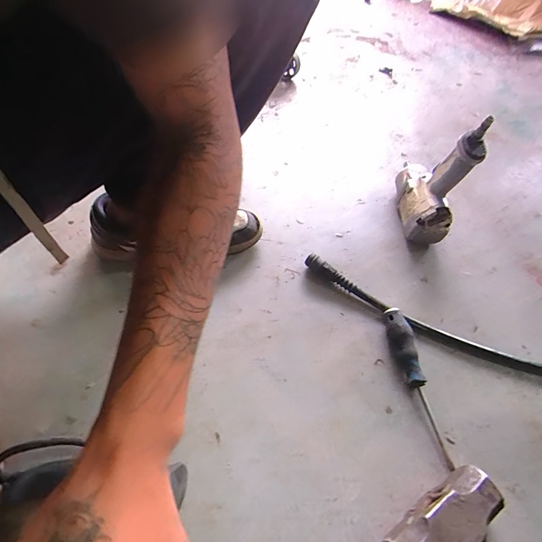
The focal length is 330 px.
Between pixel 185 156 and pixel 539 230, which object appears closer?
pixel 185 156

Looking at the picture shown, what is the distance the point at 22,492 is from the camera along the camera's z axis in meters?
0.33

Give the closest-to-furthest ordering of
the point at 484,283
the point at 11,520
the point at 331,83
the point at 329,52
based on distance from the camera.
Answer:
the point at 11,520, the point at 484,283, the point at 331,83, the point at 329,52

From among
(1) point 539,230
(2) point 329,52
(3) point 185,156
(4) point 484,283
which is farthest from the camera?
(2) point 329,52

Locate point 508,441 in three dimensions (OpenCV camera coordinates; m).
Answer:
(0.307, 0.221, 0.429)

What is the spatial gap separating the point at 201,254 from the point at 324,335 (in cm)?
31.5

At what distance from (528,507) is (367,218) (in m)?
0.48

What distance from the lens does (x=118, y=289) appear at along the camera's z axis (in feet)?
1.69

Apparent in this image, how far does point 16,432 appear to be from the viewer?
391mm

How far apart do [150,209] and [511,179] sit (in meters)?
0.87

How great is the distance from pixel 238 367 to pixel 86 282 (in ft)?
0.91

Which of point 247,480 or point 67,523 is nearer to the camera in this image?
point 67,523

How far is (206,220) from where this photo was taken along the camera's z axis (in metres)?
0.24

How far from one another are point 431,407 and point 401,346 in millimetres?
85

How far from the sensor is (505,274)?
60.4cm

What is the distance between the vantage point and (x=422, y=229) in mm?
576

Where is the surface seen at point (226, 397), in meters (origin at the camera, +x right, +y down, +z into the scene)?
(-0.058, 0.165, 0.433)

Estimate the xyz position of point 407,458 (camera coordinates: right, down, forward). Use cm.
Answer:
(16.8, 23.2, 41.0)

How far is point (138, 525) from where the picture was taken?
178 mm

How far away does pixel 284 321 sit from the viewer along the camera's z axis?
19.95 inches

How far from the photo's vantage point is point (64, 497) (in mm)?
173

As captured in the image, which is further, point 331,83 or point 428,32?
point 428,32

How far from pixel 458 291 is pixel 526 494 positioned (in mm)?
294
